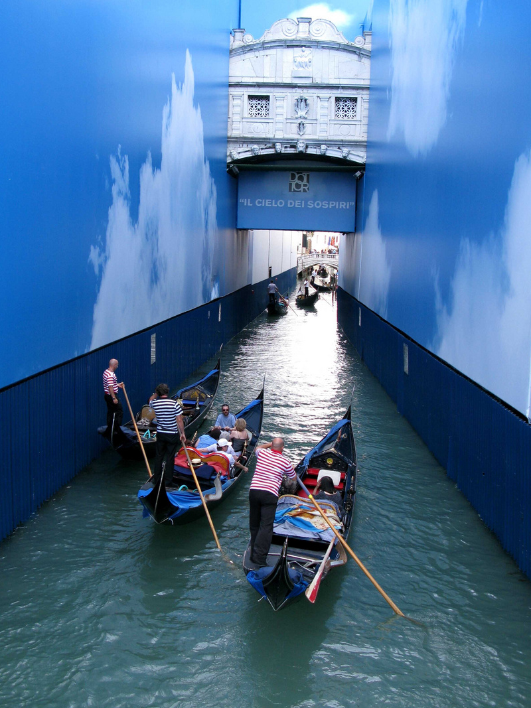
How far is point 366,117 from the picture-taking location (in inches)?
762

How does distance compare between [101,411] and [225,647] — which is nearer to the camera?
[225,647]

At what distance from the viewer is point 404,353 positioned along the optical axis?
12602mm

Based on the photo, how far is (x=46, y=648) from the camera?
5.14 m

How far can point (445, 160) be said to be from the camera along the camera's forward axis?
398 inches

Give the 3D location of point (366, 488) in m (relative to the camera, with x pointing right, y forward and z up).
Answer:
(1.40, 8.91, -1.87)

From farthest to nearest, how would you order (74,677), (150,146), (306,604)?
(150,146) → (306,604) → (74,677)

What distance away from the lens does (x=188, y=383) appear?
50.2 ft

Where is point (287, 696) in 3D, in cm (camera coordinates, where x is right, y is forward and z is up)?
(16, 475, -255)

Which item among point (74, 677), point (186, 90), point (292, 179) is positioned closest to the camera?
point (74, 677)

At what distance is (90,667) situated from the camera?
4961 millimetres

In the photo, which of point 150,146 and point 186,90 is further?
point 186,90

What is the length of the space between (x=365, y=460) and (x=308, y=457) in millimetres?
1544

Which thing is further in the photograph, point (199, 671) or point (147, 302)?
point (147, 302)

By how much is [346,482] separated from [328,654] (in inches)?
122

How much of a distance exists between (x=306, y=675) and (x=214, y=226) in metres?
15.0

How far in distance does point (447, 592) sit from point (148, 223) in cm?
854

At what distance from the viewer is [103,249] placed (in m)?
9.75

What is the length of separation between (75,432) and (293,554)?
390 cm

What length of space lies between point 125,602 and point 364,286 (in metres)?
15.2

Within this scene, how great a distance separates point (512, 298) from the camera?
23.3 feet

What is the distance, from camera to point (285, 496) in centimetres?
728

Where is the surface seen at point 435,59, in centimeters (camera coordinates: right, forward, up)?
(290, 1091, 504)
